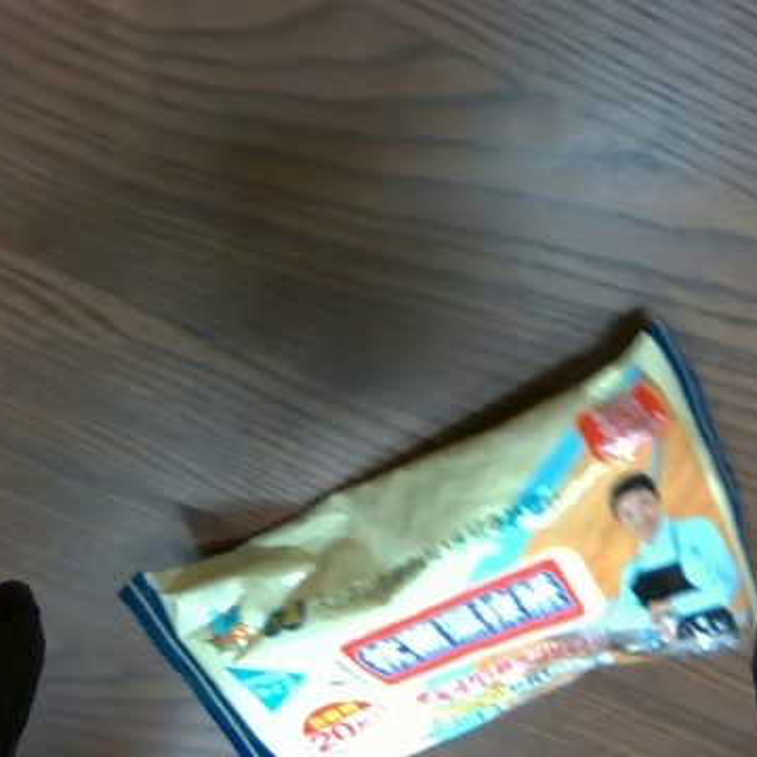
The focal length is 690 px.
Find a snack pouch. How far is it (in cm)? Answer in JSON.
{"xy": [530, 560], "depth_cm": 24.7}
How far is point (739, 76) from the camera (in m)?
0.216
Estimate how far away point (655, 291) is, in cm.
24.0
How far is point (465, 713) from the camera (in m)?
0.283
